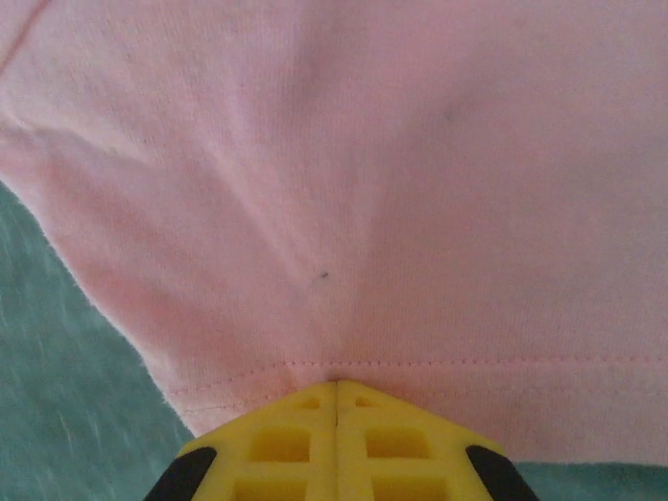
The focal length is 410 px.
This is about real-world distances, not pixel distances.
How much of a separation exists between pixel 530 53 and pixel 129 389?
0.126m

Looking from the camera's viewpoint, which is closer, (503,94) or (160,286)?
(503,94)

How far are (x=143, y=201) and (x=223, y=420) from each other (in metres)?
0.059

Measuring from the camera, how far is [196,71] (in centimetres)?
9.0

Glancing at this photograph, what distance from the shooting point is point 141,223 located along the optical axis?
0.101m

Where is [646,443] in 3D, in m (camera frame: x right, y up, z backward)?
(0.068, -0.043, -0.089)

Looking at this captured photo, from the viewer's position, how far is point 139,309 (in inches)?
4.13

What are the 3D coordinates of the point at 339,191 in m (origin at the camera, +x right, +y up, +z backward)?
(0.000, 0.012, -0.092)

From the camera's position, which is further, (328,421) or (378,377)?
(378,377)

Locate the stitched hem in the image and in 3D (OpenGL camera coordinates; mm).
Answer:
(336,372), at (0, -30, -99)

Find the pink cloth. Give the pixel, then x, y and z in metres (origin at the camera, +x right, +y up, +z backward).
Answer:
(365, 188), at (0.006, 0.013, -0.091)

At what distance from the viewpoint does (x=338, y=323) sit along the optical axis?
9.7cm

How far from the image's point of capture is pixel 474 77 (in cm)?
7.9

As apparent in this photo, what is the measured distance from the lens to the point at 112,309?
10.6 cm

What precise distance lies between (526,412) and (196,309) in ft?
0.270

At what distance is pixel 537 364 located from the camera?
9.1 centimetres

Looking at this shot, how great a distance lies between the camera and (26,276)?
10.9cm

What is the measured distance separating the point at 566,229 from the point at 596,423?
45mm

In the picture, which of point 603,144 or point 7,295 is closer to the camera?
point 603,144
